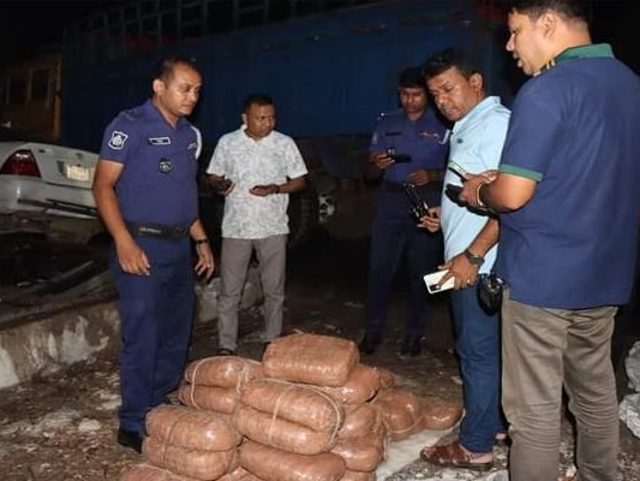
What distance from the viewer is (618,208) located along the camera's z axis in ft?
6.99

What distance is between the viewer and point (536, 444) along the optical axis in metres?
2.23

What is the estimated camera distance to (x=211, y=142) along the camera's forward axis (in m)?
8.48

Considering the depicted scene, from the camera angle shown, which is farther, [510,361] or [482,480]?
[482,480]

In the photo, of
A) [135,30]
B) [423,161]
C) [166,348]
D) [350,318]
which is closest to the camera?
[166,348]

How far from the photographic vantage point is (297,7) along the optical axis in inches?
294

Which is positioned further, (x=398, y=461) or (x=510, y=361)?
(x=398, y=461)

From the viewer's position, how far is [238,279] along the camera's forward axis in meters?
4.44

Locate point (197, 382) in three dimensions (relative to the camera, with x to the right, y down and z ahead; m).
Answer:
(-0.59, 0.68, 2.97)

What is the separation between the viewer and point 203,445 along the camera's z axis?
2.55 meters

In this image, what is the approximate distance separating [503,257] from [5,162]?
6.00 m

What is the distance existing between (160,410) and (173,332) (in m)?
0.68

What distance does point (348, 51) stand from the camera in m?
6.93

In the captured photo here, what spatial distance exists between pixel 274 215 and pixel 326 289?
7.54 ft

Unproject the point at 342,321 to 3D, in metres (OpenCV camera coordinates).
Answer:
(0.20, 0.71, 5.46)

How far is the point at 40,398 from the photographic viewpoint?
3771 mm

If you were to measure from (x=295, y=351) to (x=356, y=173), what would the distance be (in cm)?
497

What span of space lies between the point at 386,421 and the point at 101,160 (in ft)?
6.34

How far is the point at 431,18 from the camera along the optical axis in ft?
20.5

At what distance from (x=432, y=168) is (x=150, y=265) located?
6.98 feet

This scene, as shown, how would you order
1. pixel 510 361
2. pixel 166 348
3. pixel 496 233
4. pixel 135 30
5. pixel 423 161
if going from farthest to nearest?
pixel 135 30 → pixel 423 161 → pixel 166 348 → pixel 496 233 → pixel 510 361

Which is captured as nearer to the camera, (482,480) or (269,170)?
(482,480)

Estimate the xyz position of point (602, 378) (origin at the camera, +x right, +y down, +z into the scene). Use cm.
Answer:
(103, 50, 233)
